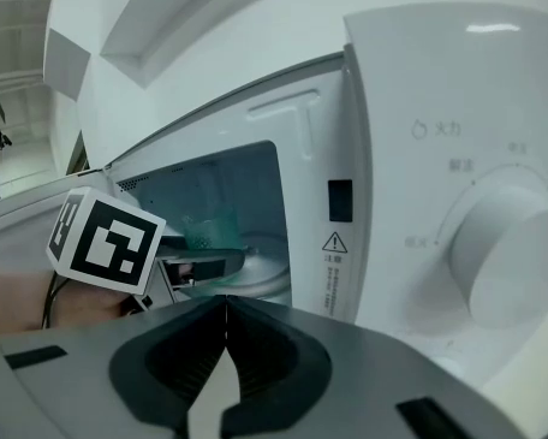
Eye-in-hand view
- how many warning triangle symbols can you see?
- There is one warning triangle symbol.
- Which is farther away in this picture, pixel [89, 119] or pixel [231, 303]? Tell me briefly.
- That's pixel [89, 119].
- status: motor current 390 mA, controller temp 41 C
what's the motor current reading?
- 390 mA
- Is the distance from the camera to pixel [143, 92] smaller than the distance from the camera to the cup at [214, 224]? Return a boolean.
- false
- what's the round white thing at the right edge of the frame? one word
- Knob
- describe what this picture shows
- A wrist-camera view of a gripper in front of an open white microwave, with another gripper carrying a black-and-white marker cube reaching in from the left toward a greenish translucent container.
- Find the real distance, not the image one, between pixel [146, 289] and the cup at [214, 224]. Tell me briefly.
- Straight line: 11.1 cm.
